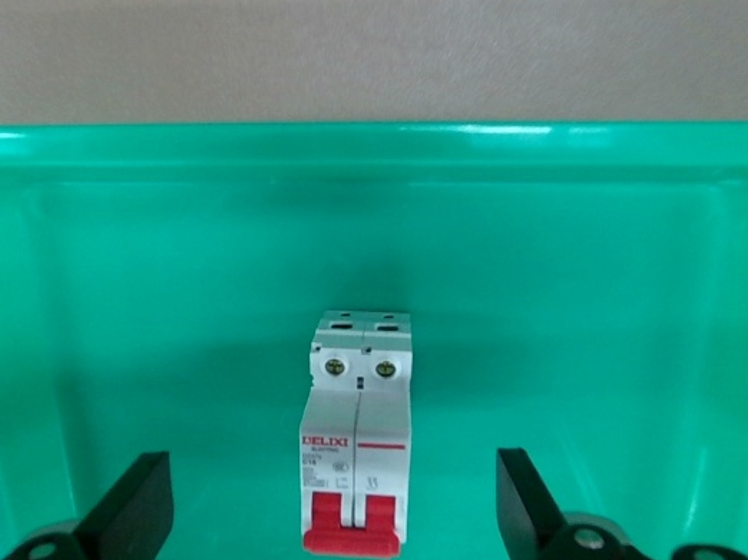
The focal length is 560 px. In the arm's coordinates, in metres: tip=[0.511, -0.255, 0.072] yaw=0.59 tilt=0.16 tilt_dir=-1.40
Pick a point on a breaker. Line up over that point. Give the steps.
Breaker: at (360, 427)
Where the gripper would land: (338, 437)
Error right in the picture: about 0.007 m
Error up in the picture: about 0.001 m
Picture right, in the arm's axes = (cos(yaw), sin(yaw)) = (cos(0.59), sin(0.59)) = (0.831, 0.556)
Picture up, in the arm's axes = (-sin(yaw), cos(yaw)) = (-0.556, 0.831)
Move = error right * picture right + error up * picture up = 0.007 * (0.831, 0.556) + 0.001 * (-0.556, 0.831) = (0.005, 0.005) m
Goal = tip + move = (0.511, -0.255) + (0.005, 0.005) = (0.516, -0.250) m
Distance to move = sqrt(0.005^2 + 0.005^2) = 0.007 m
Already lined up (within 0.02 m)? 0.007 < 0.02, so yes
